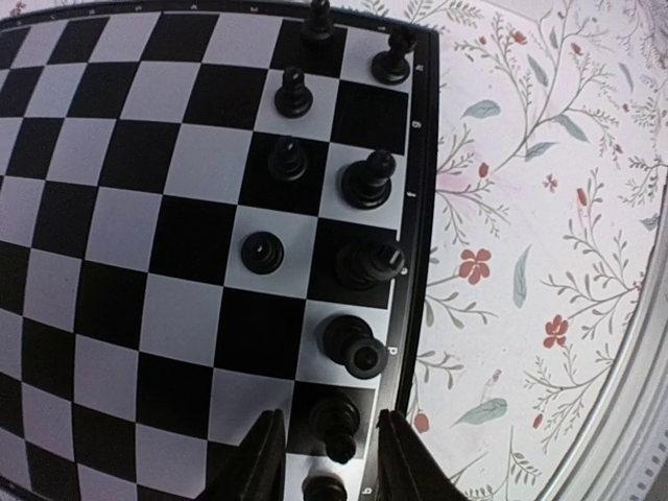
Can you tell how far pixel (32, 232) is from the camera, in centimeters? Digits only.
12.2
Of pixel (609, 370) and pixel (209, 314), which sits deeper in the scene?
pixel (609, 370)
What depth would a depth sensor at the camera report for pixel (467, 38), in centimeters? Digits only.
17.5
I want to know how far pixel (209, 314) is from pixel (221, 22). Use centimeters. Digits only.
13.4
Is the camera more than 7.6 centimetres away from pixel (221, 22)? Return a boolean.
true
